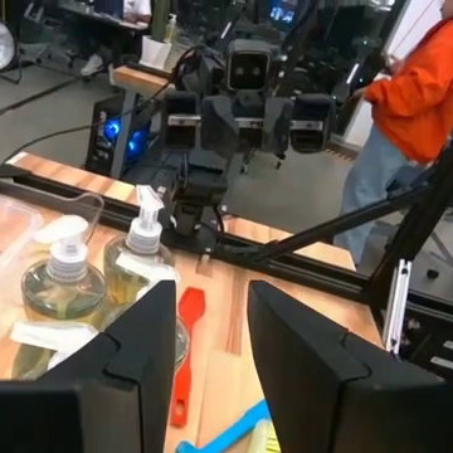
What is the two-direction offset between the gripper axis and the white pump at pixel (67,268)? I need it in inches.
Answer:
left by 3.4 inches; down by 2.6 inches
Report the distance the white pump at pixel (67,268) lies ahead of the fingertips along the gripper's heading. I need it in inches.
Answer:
6.2 inches
